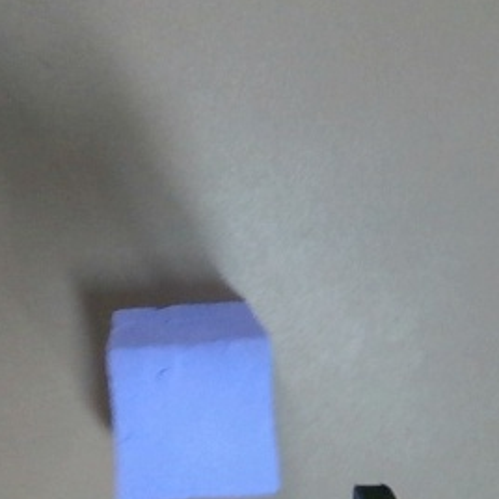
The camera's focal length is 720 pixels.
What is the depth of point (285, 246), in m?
0.310
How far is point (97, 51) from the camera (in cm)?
29.6
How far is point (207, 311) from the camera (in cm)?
29.6
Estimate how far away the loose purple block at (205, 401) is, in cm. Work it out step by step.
True size: about 5.8 cm
Opposite edges: (110, 409), (272, 396)
Size in pixels = sqrt((272 - 110)^2 + (409 - 396)^2) = 163 px
Distance = focal length * true size / size in pixels = 720 * 5.8 / 163 = 25.6 cm
